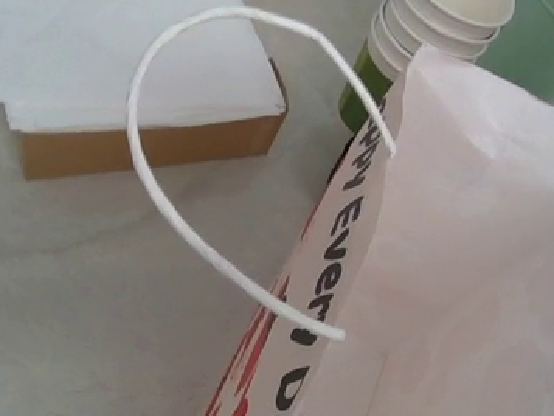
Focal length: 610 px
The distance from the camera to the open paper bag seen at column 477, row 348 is 33 cm.
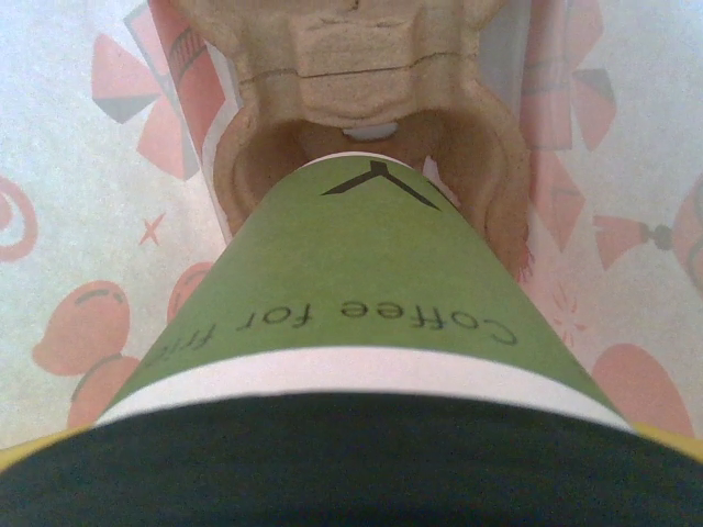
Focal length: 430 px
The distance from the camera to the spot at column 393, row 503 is 4 cm.
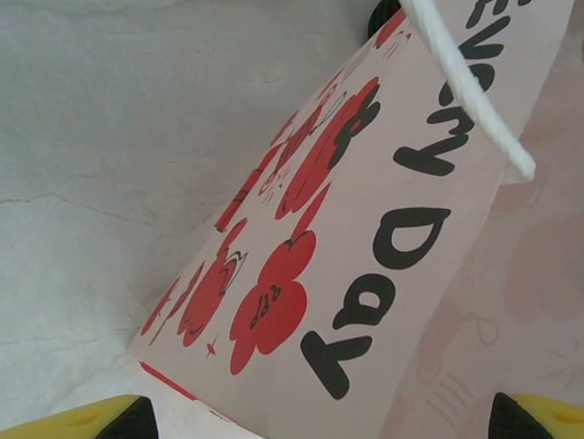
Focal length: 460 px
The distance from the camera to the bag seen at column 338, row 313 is 9 cm.
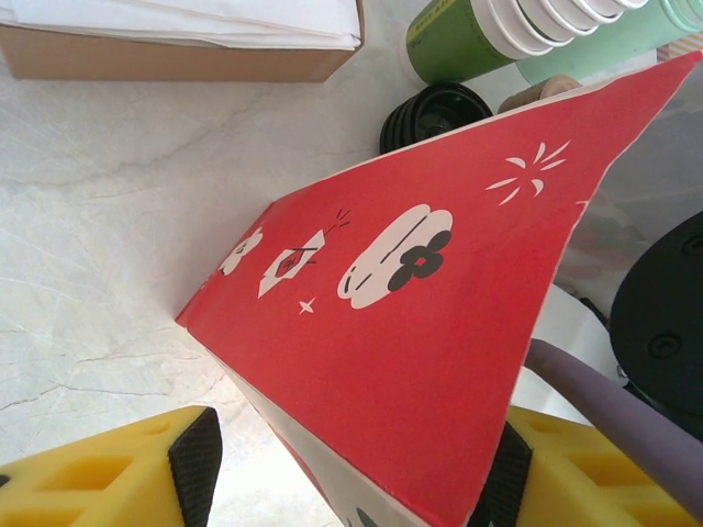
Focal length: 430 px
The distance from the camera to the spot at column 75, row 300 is 25 cm.
